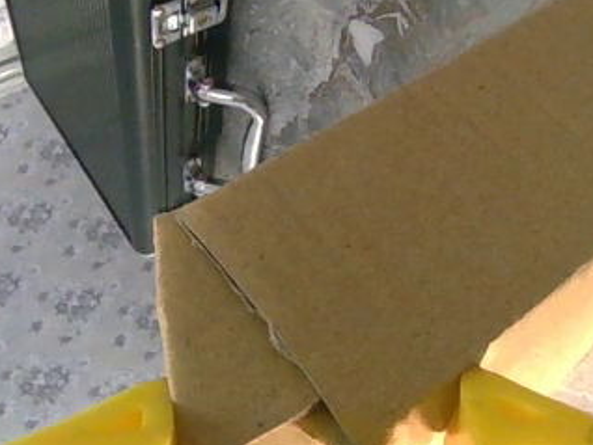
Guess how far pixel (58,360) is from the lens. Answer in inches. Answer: 30.2 in
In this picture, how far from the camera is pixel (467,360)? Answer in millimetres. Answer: 86 mm
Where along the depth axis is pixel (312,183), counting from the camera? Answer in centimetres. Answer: 9.8 cm
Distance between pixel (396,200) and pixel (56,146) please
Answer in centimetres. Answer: 82.4 cm
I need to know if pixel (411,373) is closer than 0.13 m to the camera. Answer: yes
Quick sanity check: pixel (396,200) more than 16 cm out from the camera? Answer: no
